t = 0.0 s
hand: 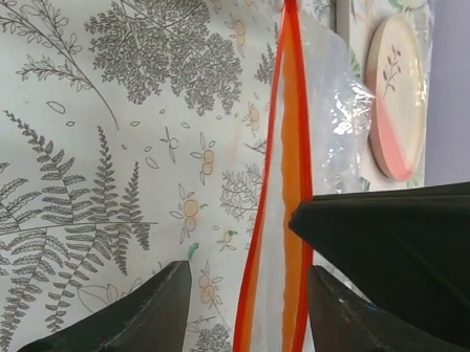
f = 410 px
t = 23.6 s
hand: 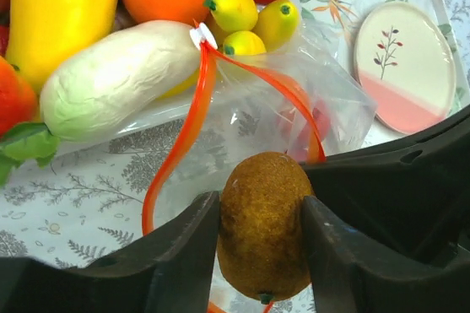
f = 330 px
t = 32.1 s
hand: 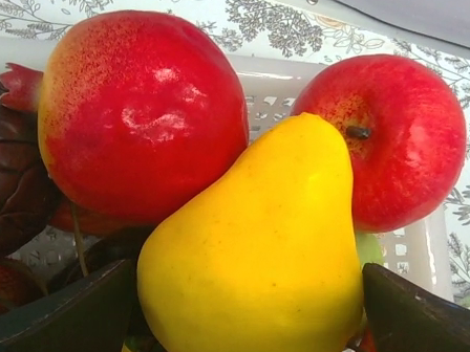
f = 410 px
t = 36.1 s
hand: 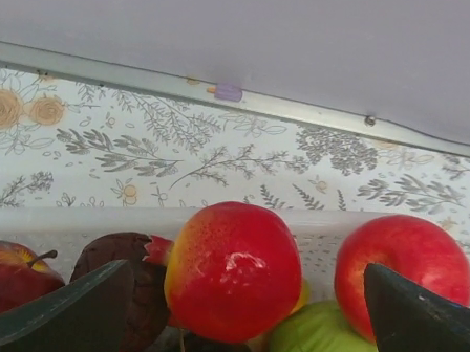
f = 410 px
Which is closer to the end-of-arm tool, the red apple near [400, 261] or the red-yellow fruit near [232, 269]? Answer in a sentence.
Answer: The closer one is the red-yellow fruit.
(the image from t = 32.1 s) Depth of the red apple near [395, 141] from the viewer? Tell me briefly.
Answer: Maybe 156 millimeters.
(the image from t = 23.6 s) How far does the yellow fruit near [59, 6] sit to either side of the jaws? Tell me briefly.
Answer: Estimate: 135 millimeters left.
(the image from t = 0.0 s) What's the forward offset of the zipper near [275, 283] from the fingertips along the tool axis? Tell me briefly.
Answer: 5 millimeters in the pointing direction.
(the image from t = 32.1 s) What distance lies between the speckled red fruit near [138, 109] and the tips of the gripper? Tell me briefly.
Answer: Looks like 67 millimeters.
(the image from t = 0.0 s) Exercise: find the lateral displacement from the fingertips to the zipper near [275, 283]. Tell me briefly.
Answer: Something like 11 millimeters right.
